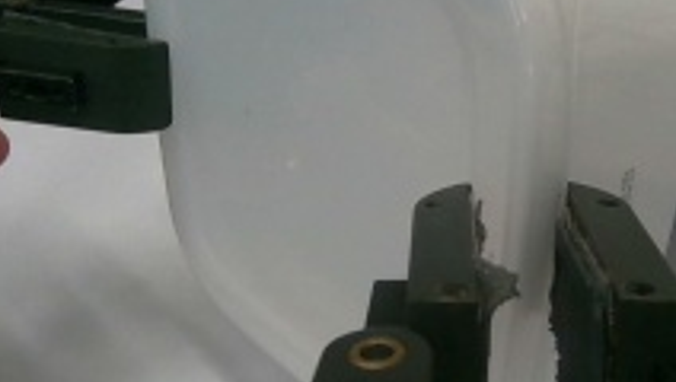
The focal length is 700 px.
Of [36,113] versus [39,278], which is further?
[39,278]

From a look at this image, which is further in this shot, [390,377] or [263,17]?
[263,17]

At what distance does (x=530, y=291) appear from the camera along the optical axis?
0.343 feet

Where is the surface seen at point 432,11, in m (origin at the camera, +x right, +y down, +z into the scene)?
(0.016, -0.029, 0.113)

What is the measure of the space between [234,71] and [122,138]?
224 mm

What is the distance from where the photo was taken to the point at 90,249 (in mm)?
339

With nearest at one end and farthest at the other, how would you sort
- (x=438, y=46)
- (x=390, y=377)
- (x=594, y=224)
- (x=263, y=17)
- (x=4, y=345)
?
(x=390, y=377) < (x=594, y=224) < (x=438, y=46) < (x=263, y=17) < (x=4, y=345)

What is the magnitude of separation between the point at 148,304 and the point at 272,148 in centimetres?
14.5

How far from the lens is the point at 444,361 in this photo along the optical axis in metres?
0.074

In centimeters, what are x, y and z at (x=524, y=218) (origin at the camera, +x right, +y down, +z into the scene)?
(2.7, 0.4, 9.9)

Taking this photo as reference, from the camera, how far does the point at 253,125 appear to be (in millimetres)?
185

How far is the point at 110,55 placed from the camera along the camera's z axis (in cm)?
18.1

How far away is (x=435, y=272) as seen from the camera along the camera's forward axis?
0.080m

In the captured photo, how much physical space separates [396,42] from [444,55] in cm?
1.7

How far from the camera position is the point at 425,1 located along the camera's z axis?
0.114 m

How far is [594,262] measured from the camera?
0.081m

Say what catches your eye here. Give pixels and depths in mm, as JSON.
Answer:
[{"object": "container", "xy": [358, 93], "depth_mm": 147}]

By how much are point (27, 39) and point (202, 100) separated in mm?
42
